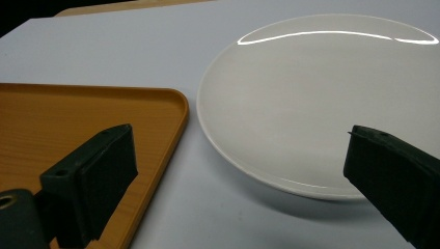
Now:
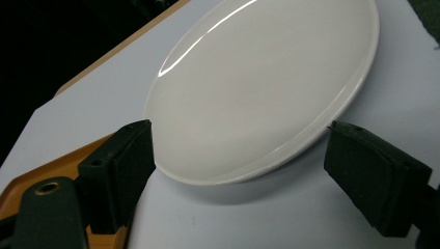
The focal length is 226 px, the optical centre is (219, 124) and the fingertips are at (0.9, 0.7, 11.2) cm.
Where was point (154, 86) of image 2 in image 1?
[226, 51]
